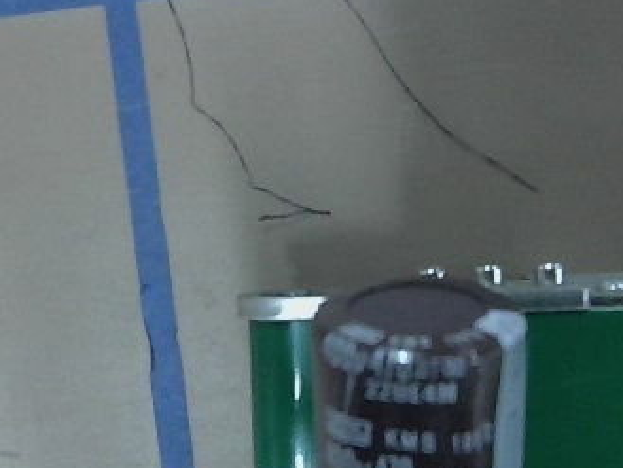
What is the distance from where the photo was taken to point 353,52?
277 mm

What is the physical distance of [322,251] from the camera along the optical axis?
0.906 feet

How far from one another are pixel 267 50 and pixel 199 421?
4.68 inches

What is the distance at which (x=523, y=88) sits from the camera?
0.905 feet

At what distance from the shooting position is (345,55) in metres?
0.28

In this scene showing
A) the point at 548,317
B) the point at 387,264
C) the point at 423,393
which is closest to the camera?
the point at 423,393

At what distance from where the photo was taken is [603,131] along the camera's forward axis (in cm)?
27.5

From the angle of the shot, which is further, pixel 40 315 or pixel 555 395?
pixel 40 315

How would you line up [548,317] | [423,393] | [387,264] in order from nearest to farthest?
1. [423,393]
2. [548,317]
3. [387,264]

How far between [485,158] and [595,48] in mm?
49

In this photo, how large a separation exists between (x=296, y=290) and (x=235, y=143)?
0.05 meters

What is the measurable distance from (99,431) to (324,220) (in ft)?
0.32

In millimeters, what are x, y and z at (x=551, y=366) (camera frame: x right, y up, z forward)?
(58, -32, 208)

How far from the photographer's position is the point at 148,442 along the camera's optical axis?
27.7 centimetres

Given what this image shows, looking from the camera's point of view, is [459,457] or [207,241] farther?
[207,241]

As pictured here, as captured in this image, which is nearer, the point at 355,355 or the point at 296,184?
the point at 355,355

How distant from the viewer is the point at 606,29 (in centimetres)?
27.6

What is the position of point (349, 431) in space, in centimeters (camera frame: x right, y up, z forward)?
(0.5, -2.8, 12.3)

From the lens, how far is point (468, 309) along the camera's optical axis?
0.420ft

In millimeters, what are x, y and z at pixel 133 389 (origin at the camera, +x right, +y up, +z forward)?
(-56, -49, 277)

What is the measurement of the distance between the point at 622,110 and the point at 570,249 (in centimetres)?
4.7

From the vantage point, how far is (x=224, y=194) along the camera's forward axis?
10.91 inches

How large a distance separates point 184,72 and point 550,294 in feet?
0.45
